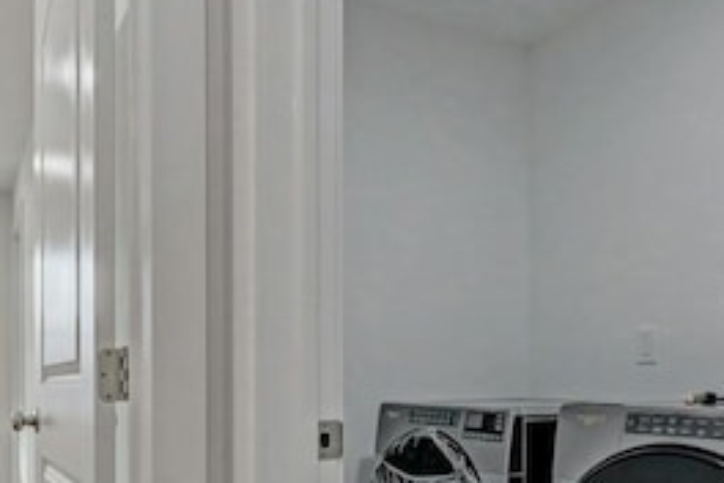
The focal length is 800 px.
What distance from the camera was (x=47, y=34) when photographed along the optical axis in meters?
1.89

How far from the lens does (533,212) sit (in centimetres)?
312

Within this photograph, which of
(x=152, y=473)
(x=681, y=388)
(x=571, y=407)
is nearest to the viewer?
(x=152, y=473)

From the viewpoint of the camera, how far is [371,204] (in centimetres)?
282

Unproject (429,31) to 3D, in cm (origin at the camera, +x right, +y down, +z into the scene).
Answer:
(23, -73, 306)

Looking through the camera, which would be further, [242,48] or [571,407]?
[571,407]

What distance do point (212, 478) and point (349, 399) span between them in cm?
158

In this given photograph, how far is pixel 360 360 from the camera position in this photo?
2.70m

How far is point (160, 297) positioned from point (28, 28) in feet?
7.69

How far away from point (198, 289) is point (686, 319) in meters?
1.88

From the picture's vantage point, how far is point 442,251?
2.92 m

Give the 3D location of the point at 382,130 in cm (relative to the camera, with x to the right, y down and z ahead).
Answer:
(6, -37, 289)

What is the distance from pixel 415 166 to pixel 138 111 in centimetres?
183

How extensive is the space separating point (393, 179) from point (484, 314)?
0.60m

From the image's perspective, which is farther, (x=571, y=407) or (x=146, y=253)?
(x=571, y=407)

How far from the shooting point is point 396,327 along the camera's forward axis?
2785 millimetres

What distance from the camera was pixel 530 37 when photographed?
10.5 ft

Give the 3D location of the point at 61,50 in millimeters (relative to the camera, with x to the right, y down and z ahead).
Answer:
(-619, -380, 1669)

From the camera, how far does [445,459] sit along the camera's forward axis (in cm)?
217

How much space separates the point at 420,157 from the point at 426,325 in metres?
0.60

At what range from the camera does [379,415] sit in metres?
2.60

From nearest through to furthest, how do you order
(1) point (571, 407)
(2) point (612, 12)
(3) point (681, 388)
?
1. (1) point (571, 407)
2. (3) point (681, 388)
3. (2) point (612, 12)

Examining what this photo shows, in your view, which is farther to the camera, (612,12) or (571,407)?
(612,12)
